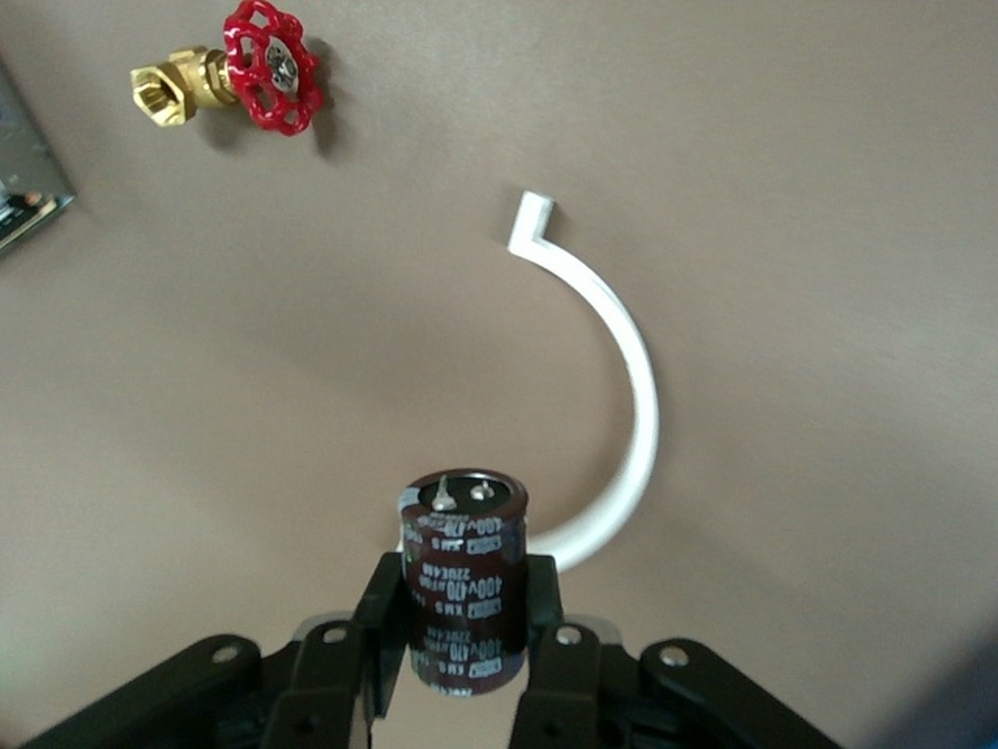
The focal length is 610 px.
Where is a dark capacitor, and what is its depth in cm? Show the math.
Location: (463, 585)
Opposite edges: (463, 468), (463, 695)
Apparent size = 695 − 468 = 227 px
Actual size ≈ 5.4 cm
Distance from the camera = focal length × actual size ÷ apparent size = 610 × 5.4 ÷ 227 = 14.5 cm
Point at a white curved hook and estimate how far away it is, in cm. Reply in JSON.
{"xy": [644, 406], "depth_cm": 25.3}
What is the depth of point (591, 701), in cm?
9.4
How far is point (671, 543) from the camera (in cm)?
28.8
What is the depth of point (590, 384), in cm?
28.0
